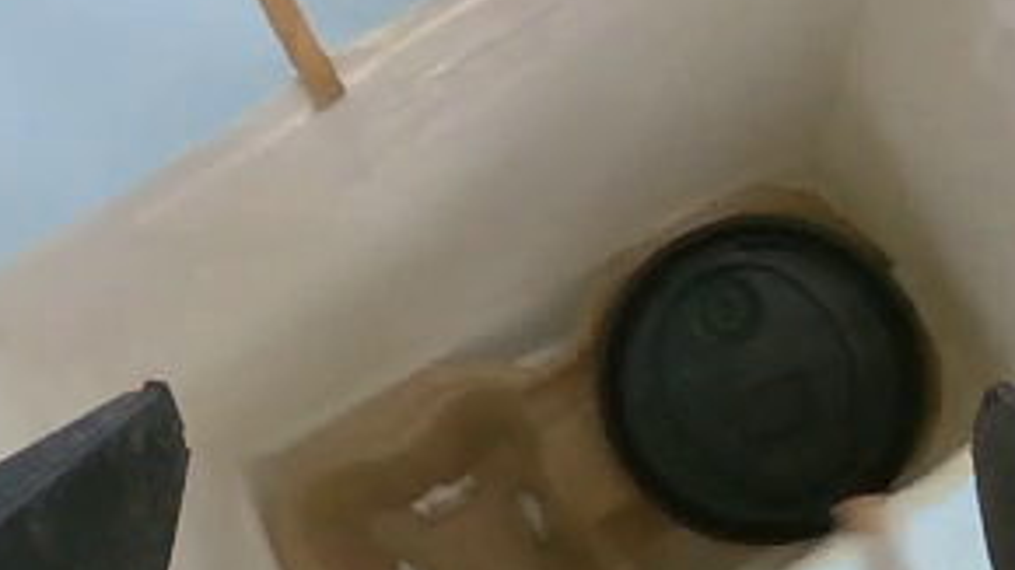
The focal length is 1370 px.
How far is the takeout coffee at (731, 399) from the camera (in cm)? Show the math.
Real span ≈ 8.7 cm
Edges: (632, 473), (894, 280)
Span in the image = √((894 - 632)² + (473 - 280)²) = 325 px
Depth = focal length × real span / span in the image = 1370 × 8.7 / 325 = 36.7 cm
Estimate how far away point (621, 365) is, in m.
0.369
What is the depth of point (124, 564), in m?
0.132
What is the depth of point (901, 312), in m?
0.364
